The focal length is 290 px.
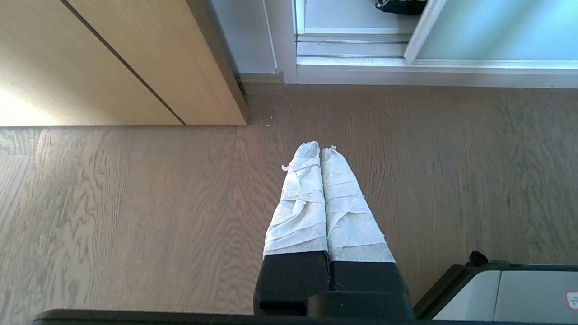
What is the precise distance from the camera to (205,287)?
2.068 feet

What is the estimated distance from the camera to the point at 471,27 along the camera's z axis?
574 millimetres

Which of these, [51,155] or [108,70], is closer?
[108,70]

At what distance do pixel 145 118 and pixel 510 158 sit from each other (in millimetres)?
861

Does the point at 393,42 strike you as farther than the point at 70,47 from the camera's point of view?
Yes

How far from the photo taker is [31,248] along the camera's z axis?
67.2 centimetres

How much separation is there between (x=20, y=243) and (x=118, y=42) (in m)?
0.572

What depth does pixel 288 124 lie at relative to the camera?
733 mm

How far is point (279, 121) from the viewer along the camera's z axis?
736mm

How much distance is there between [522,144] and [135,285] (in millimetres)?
941

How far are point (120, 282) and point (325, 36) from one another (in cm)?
74.1

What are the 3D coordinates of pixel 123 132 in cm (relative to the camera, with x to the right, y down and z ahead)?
(-42.1, -8.8, 74.4)

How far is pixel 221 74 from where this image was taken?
0.511m

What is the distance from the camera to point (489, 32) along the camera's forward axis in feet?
1.911

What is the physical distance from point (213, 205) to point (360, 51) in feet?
1.654

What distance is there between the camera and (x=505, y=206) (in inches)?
25.68

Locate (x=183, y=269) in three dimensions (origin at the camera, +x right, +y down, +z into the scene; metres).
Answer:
(-0.233, 0.225, 0.643)

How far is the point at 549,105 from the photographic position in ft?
2.348

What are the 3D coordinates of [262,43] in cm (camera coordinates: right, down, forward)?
(-5.6, -25.3, 60.4)

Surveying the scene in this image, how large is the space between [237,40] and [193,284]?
520 millimetres

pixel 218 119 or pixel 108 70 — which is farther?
pixel 218 119
